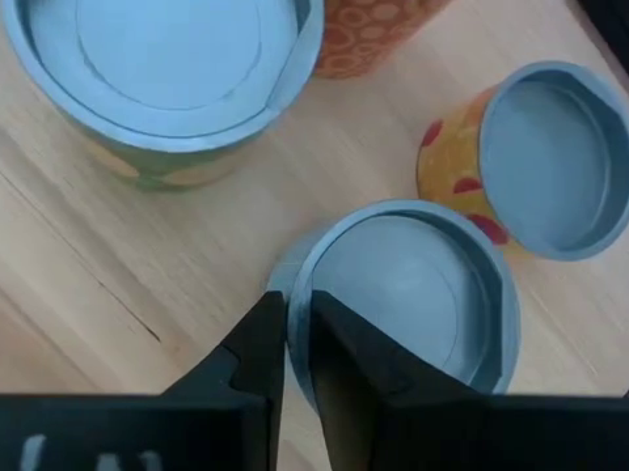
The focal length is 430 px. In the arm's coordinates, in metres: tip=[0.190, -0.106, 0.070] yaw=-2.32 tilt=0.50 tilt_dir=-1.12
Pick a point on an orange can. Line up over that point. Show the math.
Orange can: at (375, 30)
Going straight down, the gripper lands at: (244, 297)
Error right in the image ≈ 0.034 m
Error up in the image ≈ 0.092 m
Image right, in the arm's axes = (cos(yaw), sin(yaw)) = (cos(-2.32), sin(-2.32)) = (-0.681, -0.732)
Image up, in the arm's axes = (-sin(yaw), cos(yaw)) = (0.732, -0.681)
Move = error right × image right + error up × image up = 0.034 × (-0.681, -0.732) + 0.092 × (0.732, -0.681) = (0.044, -0.088) m
Target = tip + move = (0.190, -0.106) + (0.044, -0.088) = (0.234, -0.194) m
Length of the move = √(0.044² + (-0.088)²) = 0.098 m
Lined up already (within 0.02 m)? 0.098 ≥ 0.02, so no
